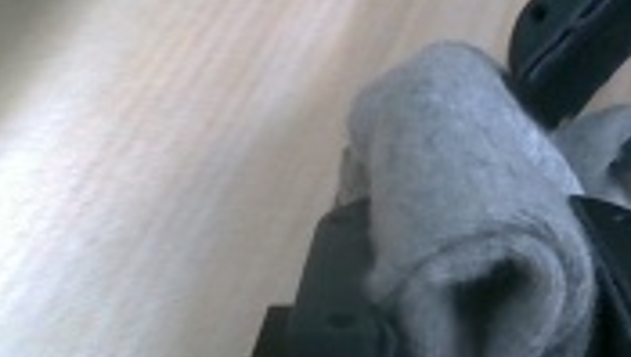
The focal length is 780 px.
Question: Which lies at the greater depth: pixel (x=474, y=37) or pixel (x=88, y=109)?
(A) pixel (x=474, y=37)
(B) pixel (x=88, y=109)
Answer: (A)

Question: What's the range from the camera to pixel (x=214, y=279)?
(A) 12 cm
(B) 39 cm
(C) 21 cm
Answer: (A)

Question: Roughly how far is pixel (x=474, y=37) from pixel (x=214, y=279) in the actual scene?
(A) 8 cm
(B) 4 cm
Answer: (A)

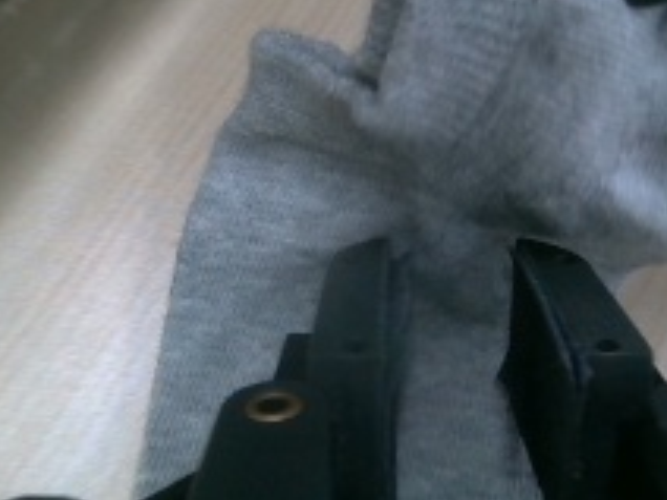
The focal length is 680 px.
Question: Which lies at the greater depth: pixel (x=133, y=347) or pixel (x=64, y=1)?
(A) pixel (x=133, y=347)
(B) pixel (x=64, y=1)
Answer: (B)

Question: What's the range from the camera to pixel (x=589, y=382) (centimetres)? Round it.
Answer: 7 cm

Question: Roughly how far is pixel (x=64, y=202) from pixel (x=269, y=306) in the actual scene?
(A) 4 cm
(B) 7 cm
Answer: (A)

